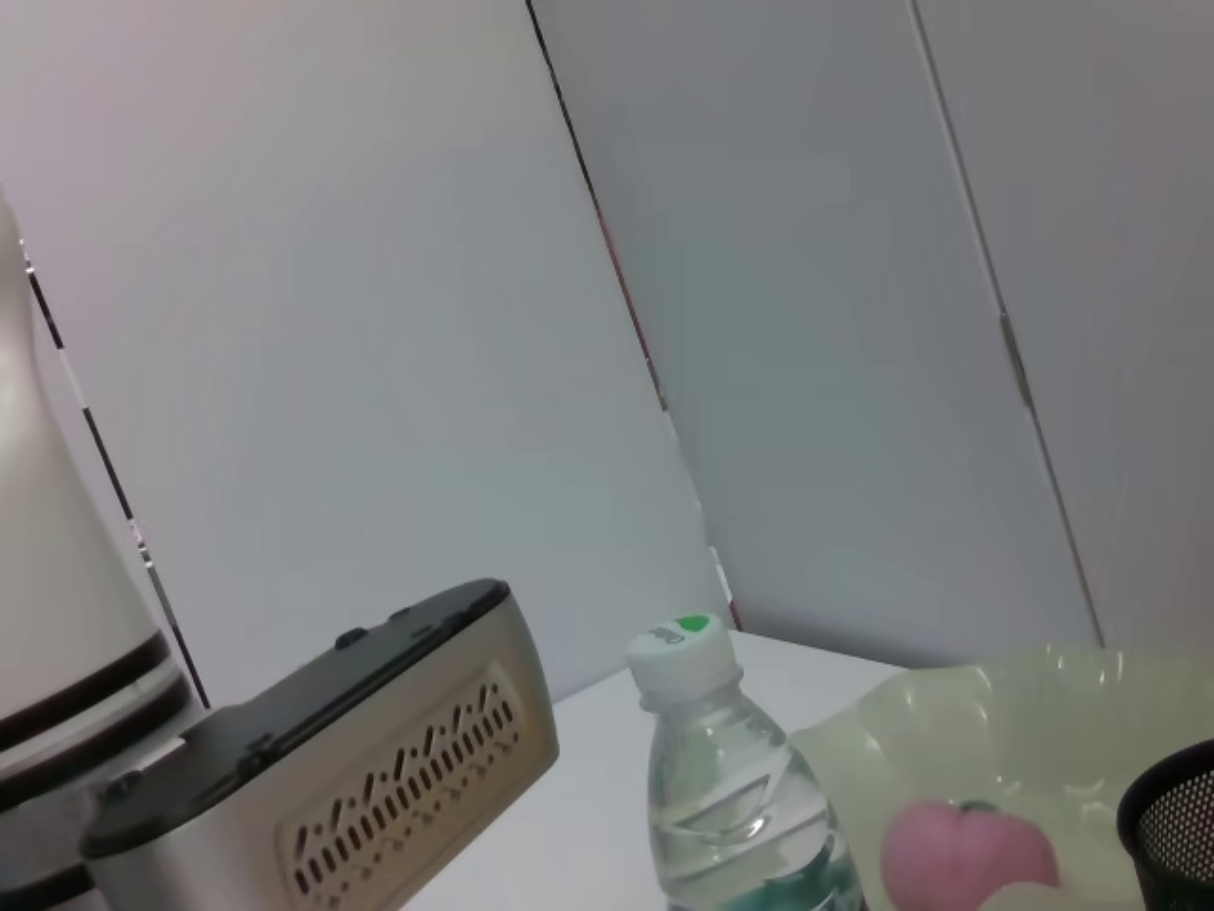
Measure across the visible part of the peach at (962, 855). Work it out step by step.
True size ≈ 6.4 cm
Endpoints: (881, 855), (1053, 855)
Size in pixels = 1053 - 881 = 172 px
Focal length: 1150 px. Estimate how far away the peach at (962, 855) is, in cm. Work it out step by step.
Depth = focal length · true size / size in pixels = 1150 · 6.4 / 172 = 42.8 cm
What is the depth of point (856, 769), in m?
0.537
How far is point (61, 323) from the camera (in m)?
0.770
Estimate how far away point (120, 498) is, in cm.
78.8
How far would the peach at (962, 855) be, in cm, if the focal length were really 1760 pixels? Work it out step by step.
Depth = focal length · true size / size in pixels = 1760 · 6.4 / 172 = 65.5 cm
